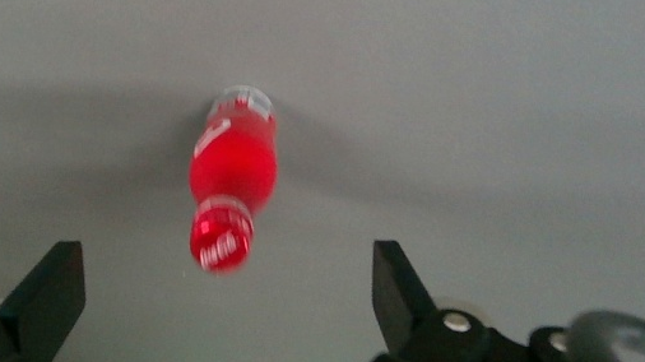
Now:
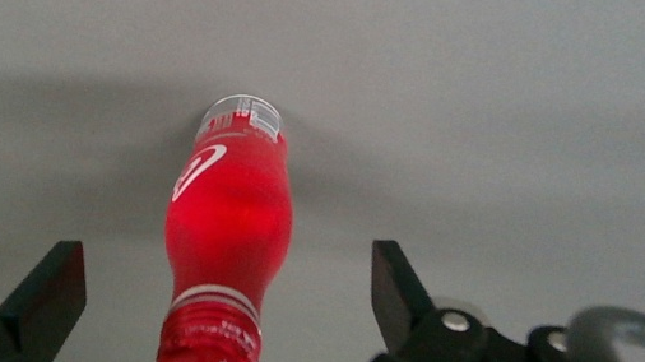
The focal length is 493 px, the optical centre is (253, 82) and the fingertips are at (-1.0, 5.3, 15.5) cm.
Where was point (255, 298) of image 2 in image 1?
[251, 210]
